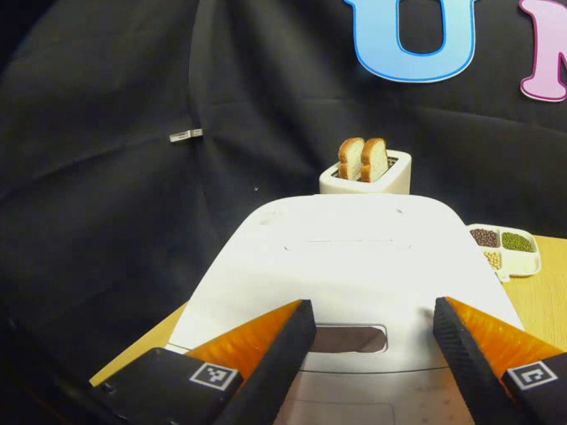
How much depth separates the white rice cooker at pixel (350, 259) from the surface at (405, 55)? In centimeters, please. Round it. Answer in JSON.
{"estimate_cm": 22}

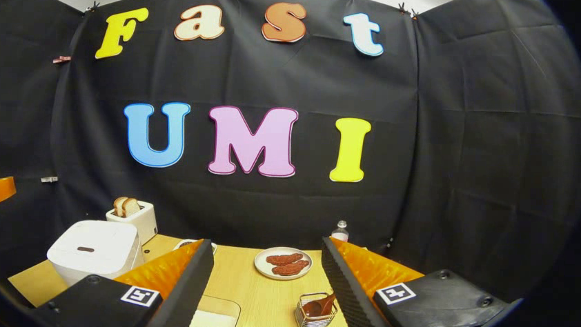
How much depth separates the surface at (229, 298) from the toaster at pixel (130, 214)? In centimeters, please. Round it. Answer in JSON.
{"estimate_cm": 14}

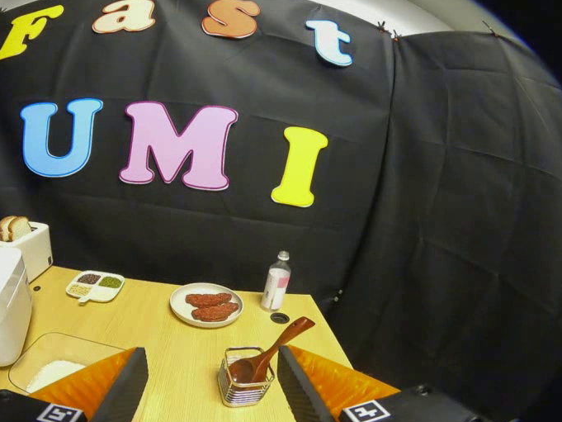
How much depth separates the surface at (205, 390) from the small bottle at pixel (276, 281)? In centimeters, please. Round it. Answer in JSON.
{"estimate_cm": 31}

